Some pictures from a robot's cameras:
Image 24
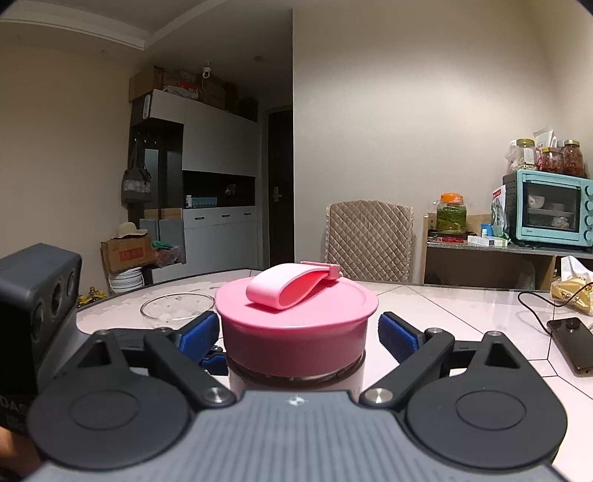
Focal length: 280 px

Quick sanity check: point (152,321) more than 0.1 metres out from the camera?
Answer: yes
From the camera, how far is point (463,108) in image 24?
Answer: Maybe 1.06 metres.
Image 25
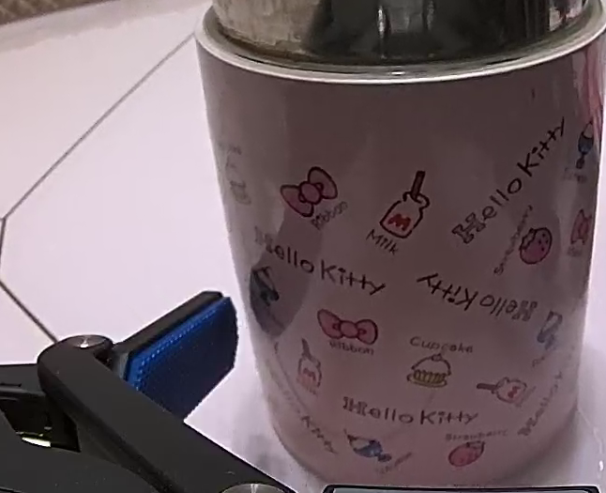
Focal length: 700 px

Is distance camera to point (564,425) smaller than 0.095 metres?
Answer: no
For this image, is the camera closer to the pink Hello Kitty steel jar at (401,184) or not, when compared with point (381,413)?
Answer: yes
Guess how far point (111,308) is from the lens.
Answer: Approximately 0.23 metres.
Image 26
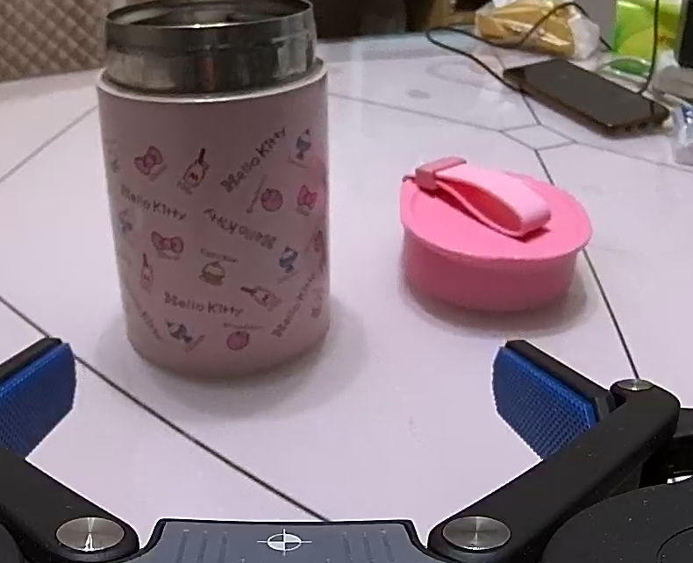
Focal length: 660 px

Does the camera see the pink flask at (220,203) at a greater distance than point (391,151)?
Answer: no
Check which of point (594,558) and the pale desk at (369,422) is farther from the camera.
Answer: It's the pale desk at (369,422).
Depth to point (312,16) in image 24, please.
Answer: 1.29 metres from the camera.
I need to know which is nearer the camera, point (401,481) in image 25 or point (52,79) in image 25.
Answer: Point (401,481) in image 25 is closer to the camera.
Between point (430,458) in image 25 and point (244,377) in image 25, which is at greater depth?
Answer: That's point (244,377) in image 25.
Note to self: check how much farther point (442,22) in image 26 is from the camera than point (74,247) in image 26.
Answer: Point (442,22) in image 26 sits 0.89 metres further back.
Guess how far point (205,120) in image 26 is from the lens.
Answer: It's roughly 0.19 metres from the lens.
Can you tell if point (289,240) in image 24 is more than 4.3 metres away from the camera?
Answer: no
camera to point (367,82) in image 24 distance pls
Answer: 1.25 metres or so.
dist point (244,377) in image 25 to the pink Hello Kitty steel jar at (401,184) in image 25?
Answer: Around 0.11 metres.
